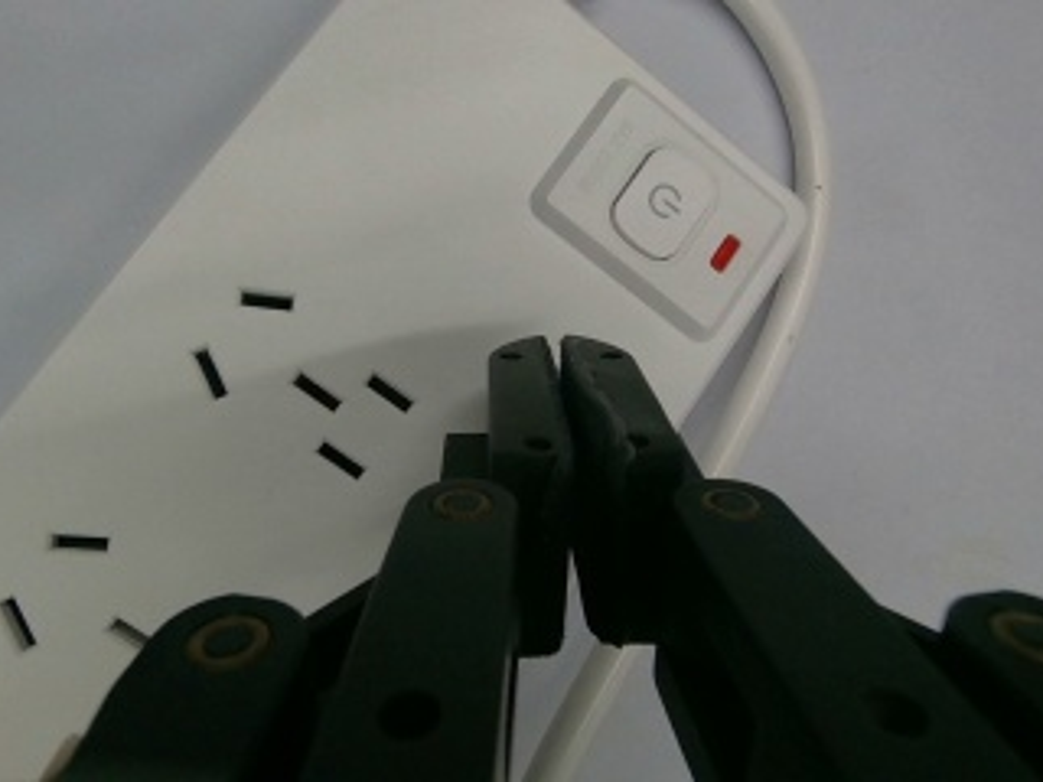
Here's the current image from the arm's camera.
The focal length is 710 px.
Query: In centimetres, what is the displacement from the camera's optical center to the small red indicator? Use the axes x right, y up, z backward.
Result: 3.8, 2.4, -12.0
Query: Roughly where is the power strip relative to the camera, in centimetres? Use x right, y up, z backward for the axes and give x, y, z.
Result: -1.2, 2.8, -11.3
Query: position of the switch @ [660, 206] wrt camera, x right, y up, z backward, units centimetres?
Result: 2.6, 3.1, -11.8
